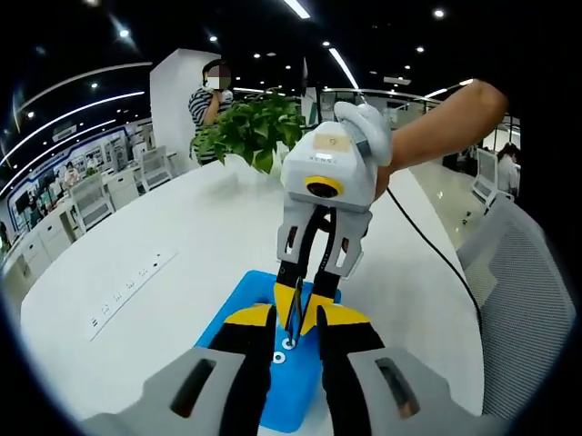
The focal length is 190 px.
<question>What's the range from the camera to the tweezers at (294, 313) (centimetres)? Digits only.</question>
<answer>16.3</answer>
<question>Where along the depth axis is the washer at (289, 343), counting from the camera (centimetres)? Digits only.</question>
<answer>19.0</answer>
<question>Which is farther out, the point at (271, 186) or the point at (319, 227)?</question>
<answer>point at (271, 186)</answer>
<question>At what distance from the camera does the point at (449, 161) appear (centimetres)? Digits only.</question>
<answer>362.0</answer>
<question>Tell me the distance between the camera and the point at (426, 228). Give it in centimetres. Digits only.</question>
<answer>38.5</answer>
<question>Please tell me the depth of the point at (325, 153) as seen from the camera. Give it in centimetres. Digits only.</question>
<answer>11.9</answer>
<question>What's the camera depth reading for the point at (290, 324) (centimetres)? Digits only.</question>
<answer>16.4</answer>
